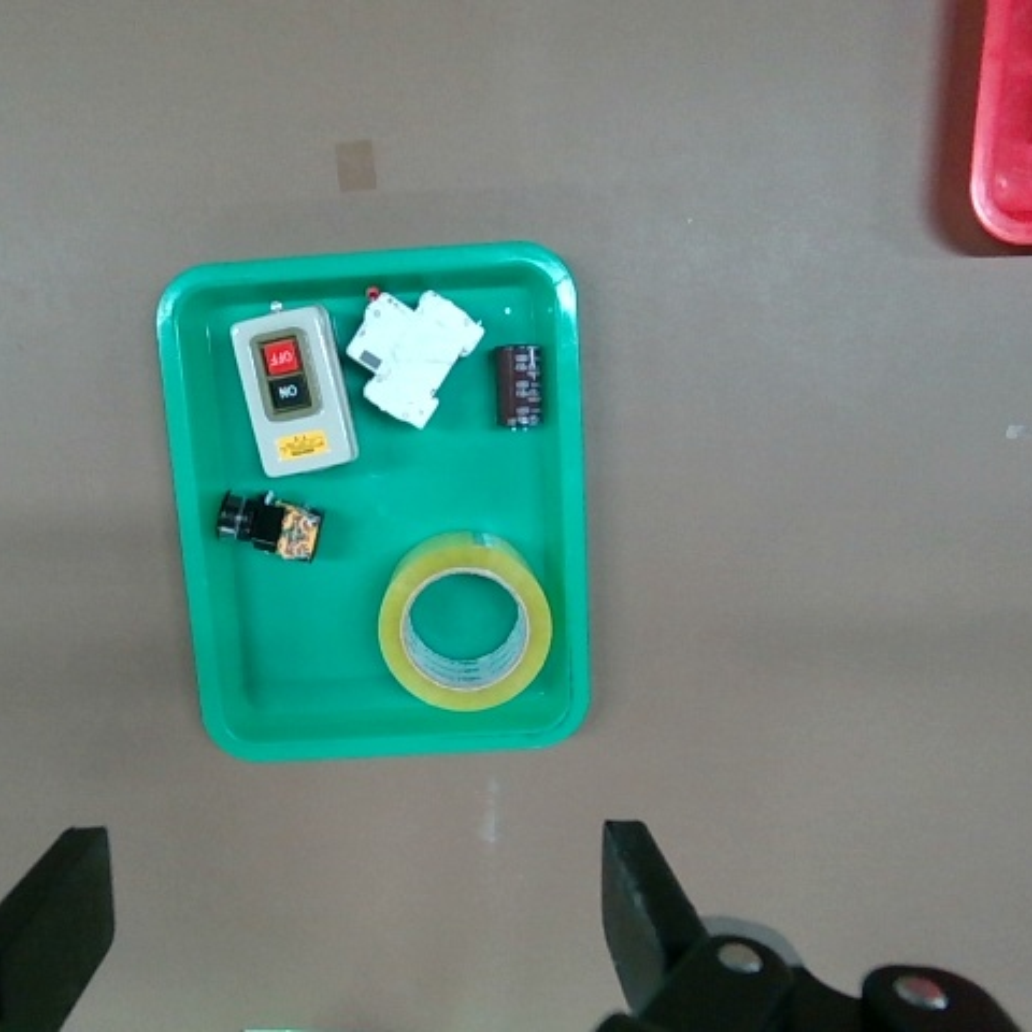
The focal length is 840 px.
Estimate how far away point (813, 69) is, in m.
0.506
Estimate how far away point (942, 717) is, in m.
0.582
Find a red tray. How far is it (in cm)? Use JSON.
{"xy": [1030, 170], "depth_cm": 50.9}
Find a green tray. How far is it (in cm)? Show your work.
Location: (293, 682)
Edges: (362, 253), (394, 753)
Span in the image = √((394 - 362)² + (753 - 253)²) = 501 px
Physical span ≈ 33.1 cm
Depth = focal length · physical span / span in the image = 840 · 33.1 / 501 = 55.5 cm
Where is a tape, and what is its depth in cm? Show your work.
Location: (480, 682)
Edges: (465, 532), (465, 710)
Span in the image = 710 - 532 = 178 px
Physical span ≈ 11.6 cm
Depth = focal length · physical span / span in the image = 840 · 11.6 / 178 = 54.7 cm
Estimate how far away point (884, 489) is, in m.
0.553
